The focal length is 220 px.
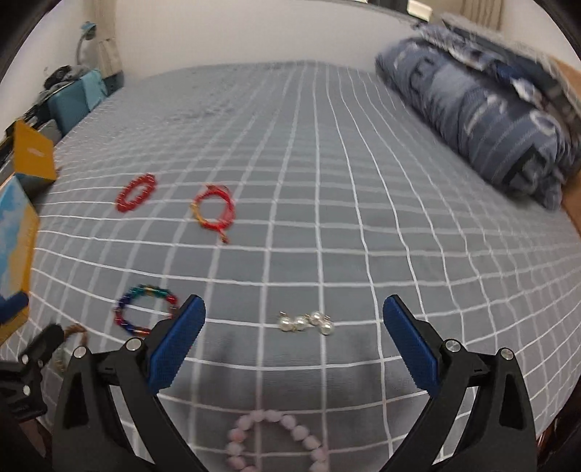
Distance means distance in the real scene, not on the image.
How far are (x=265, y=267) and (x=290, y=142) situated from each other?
27.3 cm

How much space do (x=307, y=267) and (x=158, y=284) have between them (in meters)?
0.14

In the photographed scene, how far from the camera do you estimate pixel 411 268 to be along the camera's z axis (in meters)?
0.21

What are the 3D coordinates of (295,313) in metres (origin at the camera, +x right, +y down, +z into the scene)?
(-0.002, 0.062, 0.174)

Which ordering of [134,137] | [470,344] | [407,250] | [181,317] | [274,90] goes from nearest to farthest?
[181,317], [470,344], [407,250], [134,137], [274,90]

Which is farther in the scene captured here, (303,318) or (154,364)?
(303,318)

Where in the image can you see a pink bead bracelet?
[278, 445]

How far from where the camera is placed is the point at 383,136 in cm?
45.0

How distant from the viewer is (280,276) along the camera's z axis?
0.20 meters

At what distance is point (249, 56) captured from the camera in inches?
31.67

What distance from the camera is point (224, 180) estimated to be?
0.28 metres

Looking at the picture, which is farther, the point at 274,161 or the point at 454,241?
the point at 274,161

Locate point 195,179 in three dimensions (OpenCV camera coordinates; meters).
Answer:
(-0.143, -0.080, 0.285)

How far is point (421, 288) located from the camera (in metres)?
0.19

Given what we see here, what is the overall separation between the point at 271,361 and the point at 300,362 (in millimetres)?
22

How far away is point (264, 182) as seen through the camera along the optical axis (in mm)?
286

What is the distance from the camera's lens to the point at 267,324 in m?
0.17
